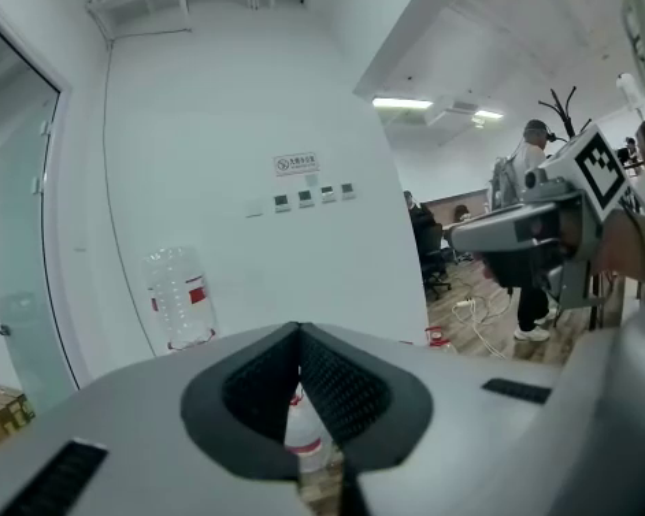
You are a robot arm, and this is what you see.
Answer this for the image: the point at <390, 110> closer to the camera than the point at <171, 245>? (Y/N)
N
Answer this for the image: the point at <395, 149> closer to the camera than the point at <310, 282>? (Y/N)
N
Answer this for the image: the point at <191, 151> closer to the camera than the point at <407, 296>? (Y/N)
Y
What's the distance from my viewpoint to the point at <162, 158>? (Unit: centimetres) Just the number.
83.9
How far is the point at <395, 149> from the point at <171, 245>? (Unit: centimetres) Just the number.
435.2
